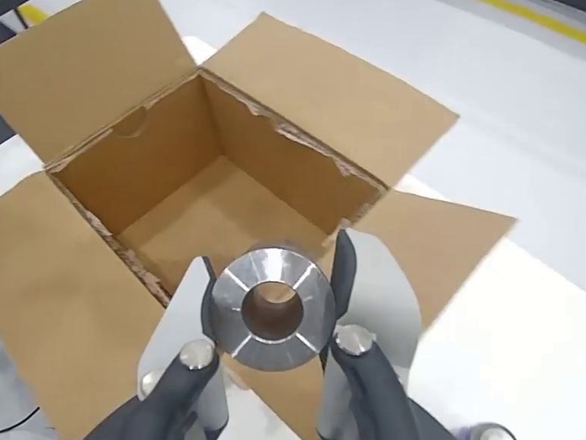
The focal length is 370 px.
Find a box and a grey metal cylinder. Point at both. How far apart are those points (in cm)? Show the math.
Box: pixel (170, 161), depth ≈ 52.8 cm
Grey metal cylinder: pixel (271, 312), depth ≈ 11.1 cm
Gap across the image ≈ 21.6 cm
Depth gap = 52.8 - 11.1 = 41.7 cm
Total distance = √(gap across the image² + depth gap²) = √(21.6² + 41.7²) = 47.0 cm
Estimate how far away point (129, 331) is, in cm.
30.0
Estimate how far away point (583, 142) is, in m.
1.363
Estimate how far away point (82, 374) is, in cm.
28.2
